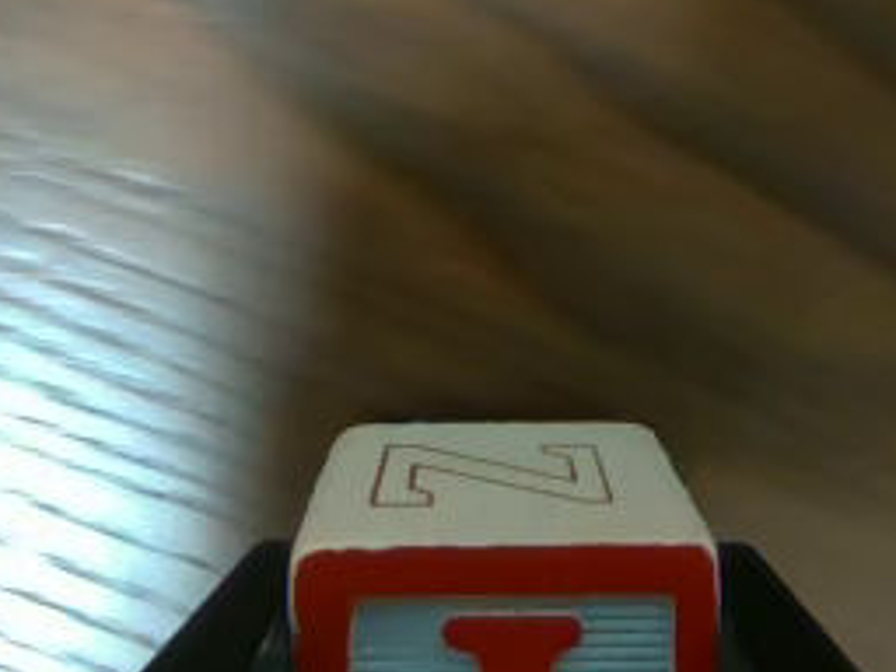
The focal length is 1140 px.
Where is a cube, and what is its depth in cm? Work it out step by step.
Position in the image: (505, 561)
Endpoints: (295, 626), (715, 626)
Apparent size = 715 − 295 = 420 px
Actual size ≈ 2.9 cm
Distance from the camera = focal length × actual size ÷ apparent size = 1140 × 2.9 ÷ 420 = 7.9 cm
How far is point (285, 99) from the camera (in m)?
0.11
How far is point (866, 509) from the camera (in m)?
0.12
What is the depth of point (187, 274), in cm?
10.8
